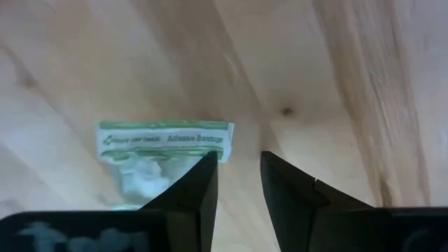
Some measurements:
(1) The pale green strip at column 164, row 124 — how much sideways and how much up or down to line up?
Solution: Left: 39mm, up: 18mm
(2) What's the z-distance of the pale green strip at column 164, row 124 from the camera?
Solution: 109mm
